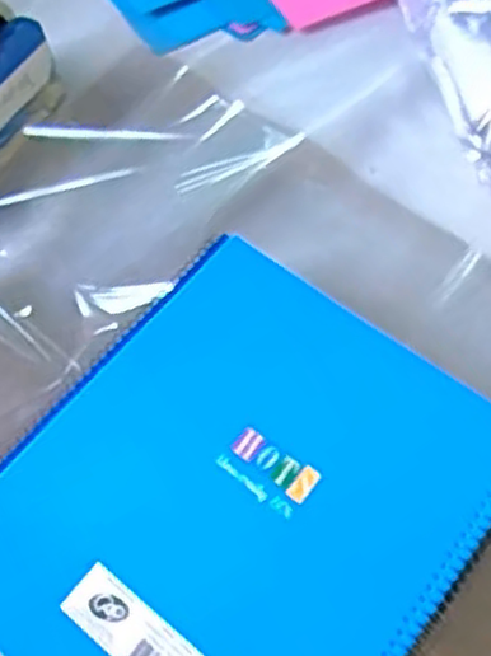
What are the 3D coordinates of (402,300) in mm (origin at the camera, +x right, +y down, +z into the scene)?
(102, -19, 596)

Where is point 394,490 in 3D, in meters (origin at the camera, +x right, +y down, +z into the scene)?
(0.073, 0.080, 0.462)

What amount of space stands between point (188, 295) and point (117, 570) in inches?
5.93

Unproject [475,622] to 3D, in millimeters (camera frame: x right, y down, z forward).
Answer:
(118, 152, 493)

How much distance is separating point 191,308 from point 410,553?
167 mm

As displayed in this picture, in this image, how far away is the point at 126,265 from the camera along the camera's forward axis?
1.994 ft

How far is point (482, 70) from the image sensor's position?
0.59 meters

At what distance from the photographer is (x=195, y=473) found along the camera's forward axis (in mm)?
459

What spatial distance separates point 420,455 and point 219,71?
0.35 m

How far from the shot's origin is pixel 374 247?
60.9cm

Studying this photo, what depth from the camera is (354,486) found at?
46.1cm

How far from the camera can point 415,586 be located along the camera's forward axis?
0.44 metres

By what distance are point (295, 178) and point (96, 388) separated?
0.743 feet

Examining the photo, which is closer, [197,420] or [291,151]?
[197,420]

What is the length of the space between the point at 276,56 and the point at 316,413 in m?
0.32

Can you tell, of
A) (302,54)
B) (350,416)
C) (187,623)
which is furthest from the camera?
(302,54)

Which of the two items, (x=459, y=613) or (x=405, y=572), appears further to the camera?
(x=459, y=613)

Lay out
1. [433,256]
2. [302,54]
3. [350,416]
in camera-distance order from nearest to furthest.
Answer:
[350,416], [433,256], [302,54]

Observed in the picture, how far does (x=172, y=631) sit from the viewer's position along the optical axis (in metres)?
0.42

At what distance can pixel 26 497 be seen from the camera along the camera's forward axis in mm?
445

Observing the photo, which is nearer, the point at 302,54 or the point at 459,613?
the point at 459,613

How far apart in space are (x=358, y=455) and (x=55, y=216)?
0.823ft

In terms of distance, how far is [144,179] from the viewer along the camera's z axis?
1.935 feet
